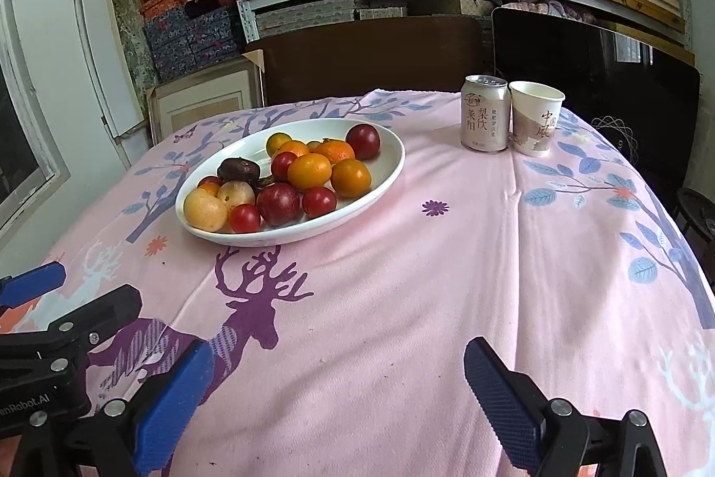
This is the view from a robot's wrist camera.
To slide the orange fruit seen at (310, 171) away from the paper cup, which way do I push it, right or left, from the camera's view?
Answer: Left.
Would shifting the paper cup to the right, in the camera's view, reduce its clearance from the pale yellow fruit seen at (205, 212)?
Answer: No.
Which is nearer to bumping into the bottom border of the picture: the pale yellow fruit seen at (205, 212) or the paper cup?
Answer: The pale yellow fruit.
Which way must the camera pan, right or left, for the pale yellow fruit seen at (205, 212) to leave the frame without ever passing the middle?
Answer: Right.
